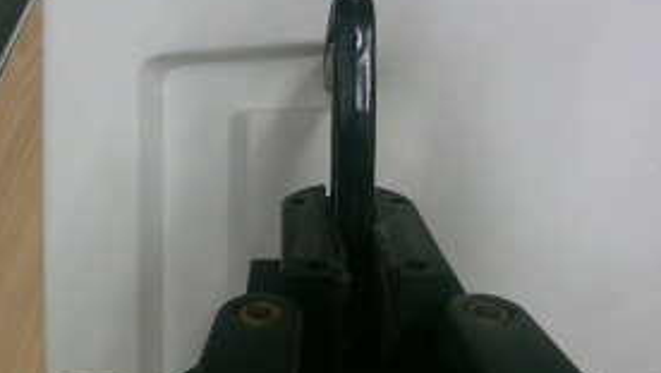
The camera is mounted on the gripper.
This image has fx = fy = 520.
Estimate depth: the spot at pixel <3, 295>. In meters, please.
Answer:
0.343 m
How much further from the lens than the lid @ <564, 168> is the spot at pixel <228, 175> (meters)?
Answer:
0.026 m
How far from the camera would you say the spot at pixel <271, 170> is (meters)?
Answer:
0.180 m
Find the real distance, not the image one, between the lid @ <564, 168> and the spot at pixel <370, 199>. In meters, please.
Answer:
0.088 m
